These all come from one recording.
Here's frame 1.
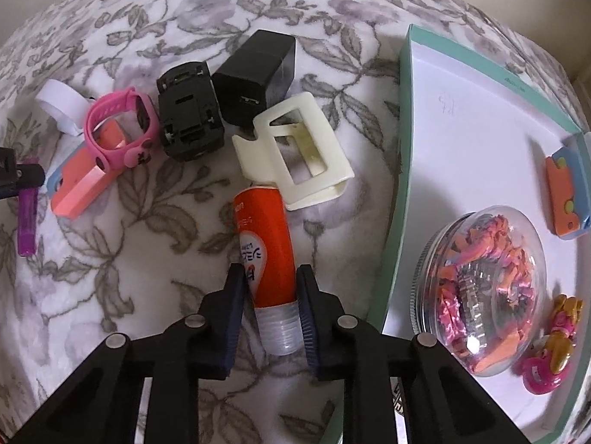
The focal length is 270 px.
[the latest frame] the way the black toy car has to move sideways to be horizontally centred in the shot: right.
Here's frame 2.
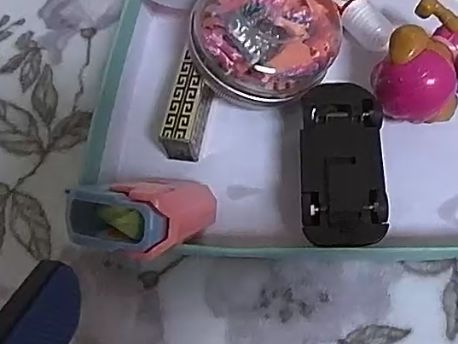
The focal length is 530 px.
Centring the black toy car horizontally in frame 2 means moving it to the left.
